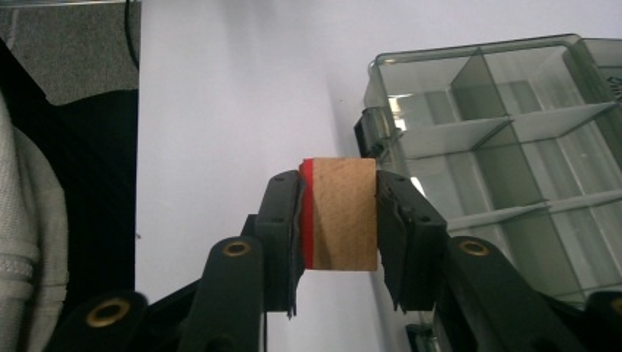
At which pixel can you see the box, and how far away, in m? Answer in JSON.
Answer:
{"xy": [506, 147], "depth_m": 0.176}

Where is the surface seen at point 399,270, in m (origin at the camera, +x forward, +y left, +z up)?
(0.074, -0.021, -0.022)

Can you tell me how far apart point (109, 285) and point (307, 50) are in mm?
230

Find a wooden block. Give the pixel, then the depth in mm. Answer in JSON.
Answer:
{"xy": [342, 214], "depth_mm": 84}

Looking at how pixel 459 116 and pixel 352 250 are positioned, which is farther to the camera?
pixel 459 116

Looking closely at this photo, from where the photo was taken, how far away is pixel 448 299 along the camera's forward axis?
68mm

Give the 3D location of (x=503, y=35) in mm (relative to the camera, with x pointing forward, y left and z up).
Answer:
(243, -149, 108)

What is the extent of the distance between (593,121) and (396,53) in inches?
4.95

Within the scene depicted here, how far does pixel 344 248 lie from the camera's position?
0.276 ft

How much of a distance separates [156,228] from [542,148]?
24.9 cm

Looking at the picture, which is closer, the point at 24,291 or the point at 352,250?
the point at 352,250

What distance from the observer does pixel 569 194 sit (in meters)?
0.202

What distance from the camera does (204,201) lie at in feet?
0.621

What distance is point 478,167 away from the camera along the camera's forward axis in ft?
0.664

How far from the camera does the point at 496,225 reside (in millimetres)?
190

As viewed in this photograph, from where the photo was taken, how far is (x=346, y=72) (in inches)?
8.82

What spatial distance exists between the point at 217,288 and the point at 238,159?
0.490ft

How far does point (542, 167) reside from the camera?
0.680ft
